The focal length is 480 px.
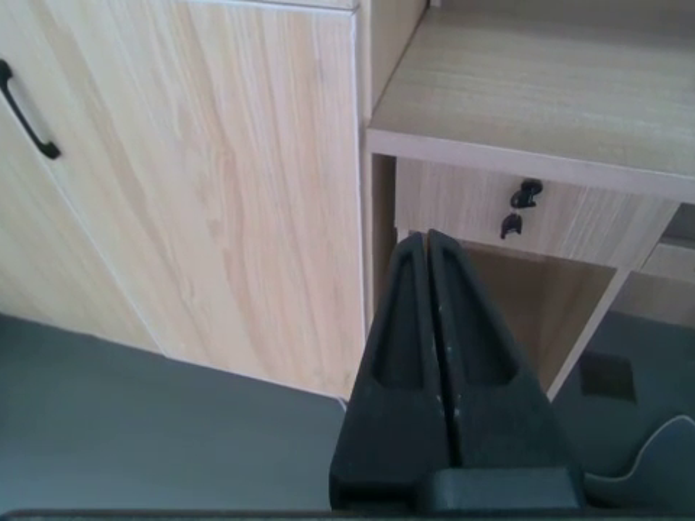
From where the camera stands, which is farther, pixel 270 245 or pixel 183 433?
pixel 183 433

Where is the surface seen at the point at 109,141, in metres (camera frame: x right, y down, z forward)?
(-0.291, -0.146, 0.600)

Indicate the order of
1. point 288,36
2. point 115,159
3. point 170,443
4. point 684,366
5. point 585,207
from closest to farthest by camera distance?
point 288,36, point 585,207, point 115,159, point 170,443, point 684,366

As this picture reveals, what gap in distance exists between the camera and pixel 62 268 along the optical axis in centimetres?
86.4

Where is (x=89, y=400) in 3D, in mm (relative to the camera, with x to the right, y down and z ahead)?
(-544, 296, 1024)

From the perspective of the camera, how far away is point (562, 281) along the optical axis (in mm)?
822

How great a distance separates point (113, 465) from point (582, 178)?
3.169ft

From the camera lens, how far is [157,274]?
795mm

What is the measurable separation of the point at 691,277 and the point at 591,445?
0.62m

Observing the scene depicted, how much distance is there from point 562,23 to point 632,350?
0.84 m

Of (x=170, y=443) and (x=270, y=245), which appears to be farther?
(x=170, y=443)

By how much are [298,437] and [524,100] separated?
0.75 m

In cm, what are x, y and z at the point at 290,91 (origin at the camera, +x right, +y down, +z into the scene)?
(-5.7, -17.0, 48.7)

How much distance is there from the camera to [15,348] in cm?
111.1

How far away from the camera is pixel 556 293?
0.86m

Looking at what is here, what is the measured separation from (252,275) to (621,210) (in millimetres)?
508

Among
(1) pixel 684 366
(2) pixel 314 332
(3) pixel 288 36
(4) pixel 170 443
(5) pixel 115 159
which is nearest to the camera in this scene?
(3) pixel 288 36

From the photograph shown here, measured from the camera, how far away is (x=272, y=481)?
0.90 metres

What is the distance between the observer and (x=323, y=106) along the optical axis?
0.49 meters

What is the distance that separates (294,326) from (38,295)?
55.5cm

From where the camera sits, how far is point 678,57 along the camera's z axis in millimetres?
580

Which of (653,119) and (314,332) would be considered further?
(314,332)

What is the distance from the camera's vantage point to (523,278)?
1070 millimetres
